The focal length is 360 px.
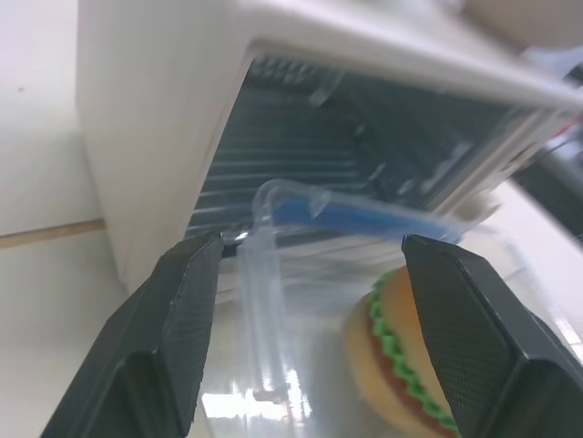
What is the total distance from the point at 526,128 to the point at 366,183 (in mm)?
127

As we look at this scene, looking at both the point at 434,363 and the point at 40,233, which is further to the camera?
the point at 40,233

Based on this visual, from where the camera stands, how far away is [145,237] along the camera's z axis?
178 mm

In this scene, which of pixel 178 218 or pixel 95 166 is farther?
pixel 95 166

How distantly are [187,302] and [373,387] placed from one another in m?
0.163

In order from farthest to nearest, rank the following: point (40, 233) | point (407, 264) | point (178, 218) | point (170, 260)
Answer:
1. point (40, 233)
2. point (178, 218)
3. point (407, 264)
4. point (170, 260)

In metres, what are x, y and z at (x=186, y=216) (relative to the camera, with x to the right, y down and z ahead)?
(-0.043, -0.001, 0.146)

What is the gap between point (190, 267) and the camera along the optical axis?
0.242 ft

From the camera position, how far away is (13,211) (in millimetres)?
204

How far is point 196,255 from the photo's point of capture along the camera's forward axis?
0.259 feet

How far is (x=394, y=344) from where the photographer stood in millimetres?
186

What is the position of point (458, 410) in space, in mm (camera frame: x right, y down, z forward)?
(35, 39, 73)

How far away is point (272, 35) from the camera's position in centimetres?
10.6

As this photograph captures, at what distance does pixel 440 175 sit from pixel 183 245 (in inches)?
10.23

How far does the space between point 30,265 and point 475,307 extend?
8.40 inches

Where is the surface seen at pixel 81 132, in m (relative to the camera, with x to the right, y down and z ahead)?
(-0.151, -0.063, 0.256)

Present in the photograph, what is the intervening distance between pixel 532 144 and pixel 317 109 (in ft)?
0.655

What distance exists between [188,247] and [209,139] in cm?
4.7

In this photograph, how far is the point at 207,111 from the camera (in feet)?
0.370

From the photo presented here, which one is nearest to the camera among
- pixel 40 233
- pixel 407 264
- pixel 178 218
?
pixel 407 264

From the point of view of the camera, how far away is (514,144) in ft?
0.815

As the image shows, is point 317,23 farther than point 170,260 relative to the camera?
Yes

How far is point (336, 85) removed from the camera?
38.4 cm
